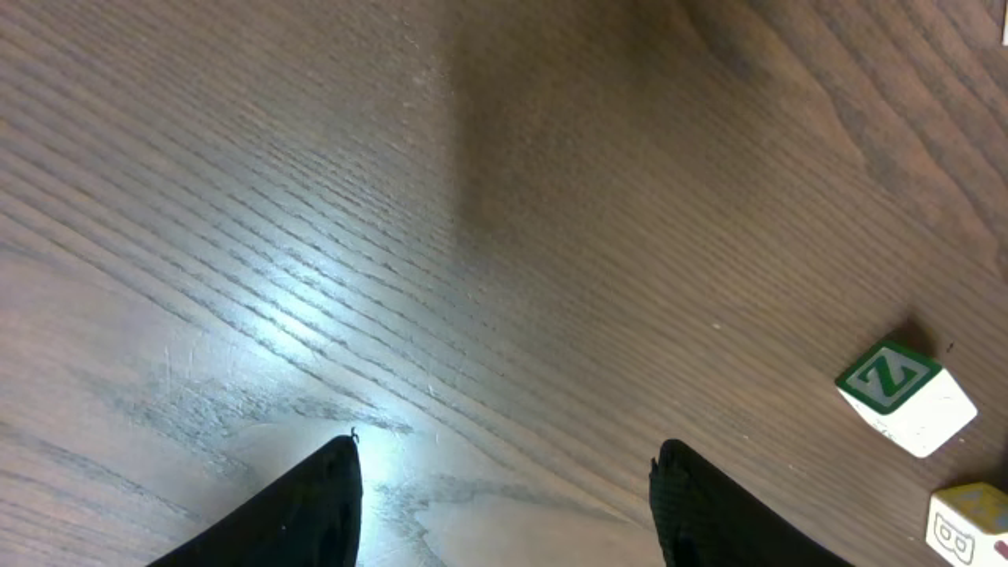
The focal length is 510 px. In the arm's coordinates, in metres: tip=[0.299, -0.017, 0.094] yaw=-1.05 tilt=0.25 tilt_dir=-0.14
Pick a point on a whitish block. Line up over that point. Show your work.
Whitish block: pixel (898, 386)
Spot straight below the gripper: (462, 302)
Offset right in the picture ≈ 0.174 m
Offset up in the picture ≈ -0.035 m
Picture right, in the arm's axes = (cos(yaw), sin(yaw)) = (cos(-1.05), sin(-1.05)) = (0.498, -0.867)
Picture up, in the arm's axes = (-sin(yaw), cos(yaw)) = (0.867, 0.498)
Move = offset right · picture right + offset up · picture up = 0.174 · (0.498, -0.867) + (-0.035) · (0.867, 0.498) = (0.056, -0.168) m
New position = tip + move = (0.299, -0.017) + (0.056, -0.168) = (0.355, -0.185) m
Distance to move = √(0.056² + (-0.168)²) = 0.177 m
Lined up to begin with (within 0.02 m)? 0.177 ≥ 0.02, so no
